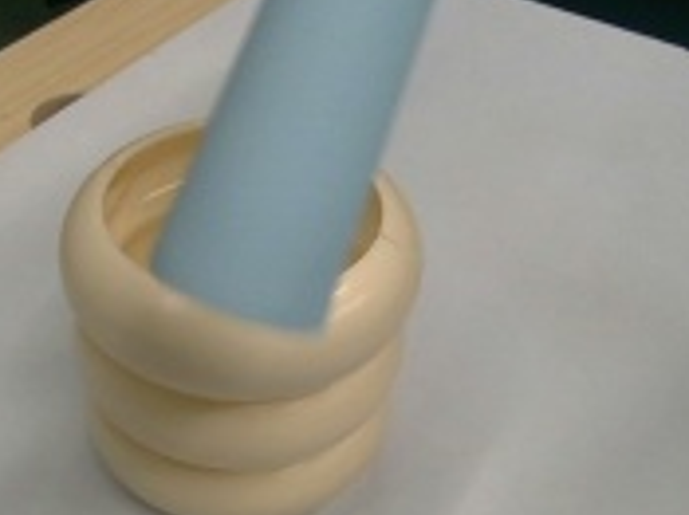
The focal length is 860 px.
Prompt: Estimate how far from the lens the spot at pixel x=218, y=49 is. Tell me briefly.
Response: 49.4 centimetres from the camera.

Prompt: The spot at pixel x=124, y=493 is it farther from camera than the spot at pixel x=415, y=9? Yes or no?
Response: yes

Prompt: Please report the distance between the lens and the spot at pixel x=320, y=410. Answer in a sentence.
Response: It's about 23.9 centimetres away.

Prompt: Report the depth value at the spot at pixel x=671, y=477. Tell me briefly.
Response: 31.1 centimetres.

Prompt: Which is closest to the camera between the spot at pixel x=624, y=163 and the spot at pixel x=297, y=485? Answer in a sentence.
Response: The spot at pixel x=297, y=485 is closer to the camera.

